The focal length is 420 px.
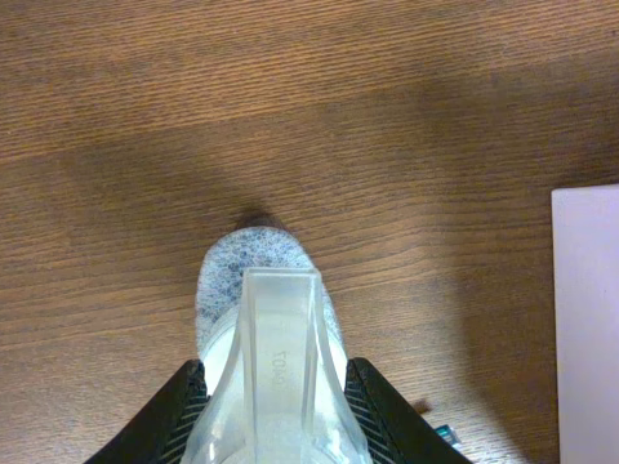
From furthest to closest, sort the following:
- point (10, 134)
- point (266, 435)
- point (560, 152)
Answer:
point (560, 152) > point (10, 134) > point (266, 435)

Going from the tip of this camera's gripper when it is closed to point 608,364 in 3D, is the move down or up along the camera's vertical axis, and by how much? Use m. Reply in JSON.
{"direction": "down", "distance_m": 0.030}

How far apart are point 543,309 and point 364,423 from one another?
213mm

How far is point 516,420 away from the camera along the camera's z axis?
252 mm

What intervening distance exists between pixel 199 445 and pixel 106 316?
18.0 cm

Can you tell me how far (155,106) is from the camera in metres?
0.225

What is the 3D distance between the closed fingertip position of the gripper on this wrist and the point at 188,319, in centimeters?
15.1

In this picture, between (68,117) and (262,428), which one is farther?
(68,117)

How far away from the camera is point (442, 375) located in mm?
247

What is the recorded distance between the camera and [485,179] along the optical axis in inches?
9.46

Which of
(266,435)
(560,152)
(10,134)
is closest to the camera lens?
(266,435)

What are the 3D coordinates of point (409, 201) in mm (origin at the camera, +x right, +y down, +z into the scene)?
(55, -17, 238)

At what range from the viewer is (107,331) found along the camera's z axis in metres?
0.229

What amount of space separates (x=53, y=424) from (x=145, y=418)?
220 mm

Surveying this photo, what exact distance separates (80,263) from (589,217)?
26.9cm

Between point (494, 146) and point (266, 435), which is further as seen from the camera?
point (494, 146)

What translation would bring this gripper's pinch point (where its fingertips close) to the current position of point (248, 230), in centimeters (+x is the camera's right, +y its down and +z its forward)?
(-1.3, -3.5, 4.3)

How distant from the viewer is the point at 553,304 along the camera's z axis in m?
0.249

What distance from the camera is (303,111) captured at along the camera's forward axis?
232 millimetres

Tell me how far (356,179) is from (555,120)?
116 millimetres

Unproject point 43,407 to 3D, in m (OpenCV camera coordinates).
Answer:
(-0.153, 0.101, 0.228)

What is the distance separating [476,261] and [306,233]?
0.320ft

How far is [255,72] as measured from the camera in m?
0.229

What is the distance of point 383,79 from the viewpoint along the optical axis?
9.14 inches

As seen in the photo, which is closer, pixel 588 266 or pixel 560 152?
pixel 588 266

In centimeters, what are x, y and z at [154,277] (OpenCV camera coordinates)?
(-8.8, 2.6, 23.0)

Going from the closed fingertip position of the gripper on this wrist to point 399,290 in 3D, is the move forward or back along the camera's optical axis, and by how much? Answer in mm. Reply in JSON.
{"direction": "forward", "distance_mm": 146}
